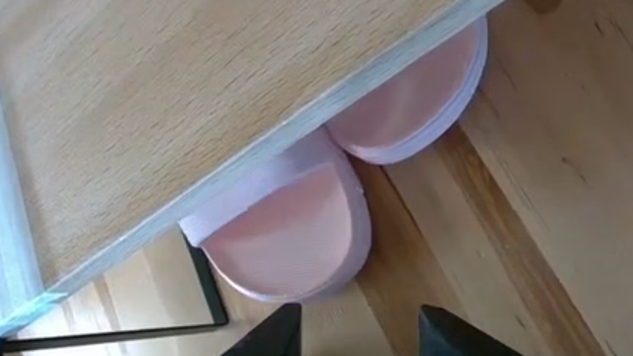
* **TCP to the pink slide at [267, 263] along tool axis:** 15 cm
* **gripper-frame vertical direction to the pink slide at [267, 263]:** Down
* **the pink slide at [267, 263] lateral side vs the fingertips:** Left
